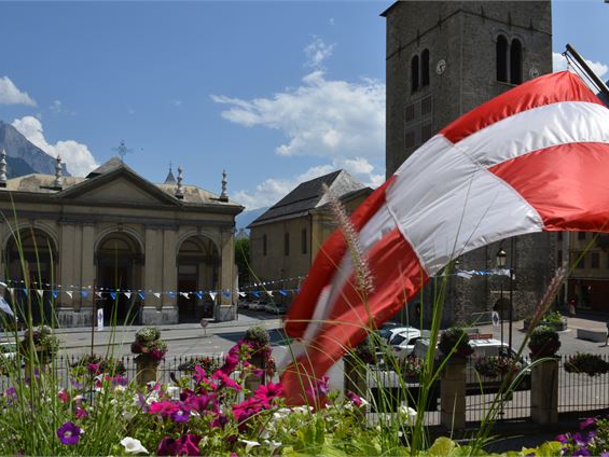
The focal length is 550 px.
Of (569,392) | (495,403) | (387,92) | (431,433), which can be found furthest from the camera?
(387,92)

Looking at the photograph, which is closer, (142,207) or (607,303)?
(142,207)

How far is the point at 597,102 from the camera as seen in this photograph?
730 cm

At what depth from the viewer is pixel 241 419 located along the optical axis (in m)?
3.20

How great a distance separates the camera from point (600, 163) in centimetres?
622

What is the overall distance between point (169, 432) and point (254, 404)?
517mm

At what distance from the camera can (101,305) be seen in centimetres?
4524

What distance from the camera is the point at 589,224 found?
18.1ft

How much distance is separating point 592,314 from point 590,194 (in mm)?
51669

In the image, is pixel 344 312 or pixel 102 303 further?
pixel 102 303

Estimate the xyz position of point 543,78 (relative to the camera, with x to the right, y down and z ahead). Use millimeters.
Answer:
(3284, -2064, 7535)

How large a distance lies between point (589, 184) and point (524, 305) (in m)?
40.8

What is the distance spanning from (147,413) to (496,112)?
578 cm

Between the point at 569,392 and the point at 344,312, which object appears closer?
the point at 344,312

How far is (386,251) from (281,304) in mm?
50936

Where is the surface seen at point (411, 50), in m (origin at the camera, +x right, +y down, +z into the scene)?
(9.20, -15.39, 47.20)

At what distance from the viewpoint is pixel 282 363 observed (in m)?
5.26

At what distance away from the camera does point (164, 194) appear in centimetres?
4276

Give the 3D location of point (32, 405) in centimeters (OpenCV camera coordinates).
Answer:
(-139, 91, 277)

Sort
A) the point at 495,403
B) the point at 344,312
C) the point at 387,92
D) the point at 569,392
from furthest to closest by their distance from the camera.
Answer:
1. the point at 387,92
2. the point at 569,392
3. the point at 344,312
4. the point at 495,403

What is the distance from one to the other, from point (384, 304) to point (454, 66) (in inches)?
1584

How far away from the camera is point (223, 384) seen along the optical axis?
11.8 ft

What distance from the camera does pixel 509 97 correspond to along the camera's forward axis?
284 inches
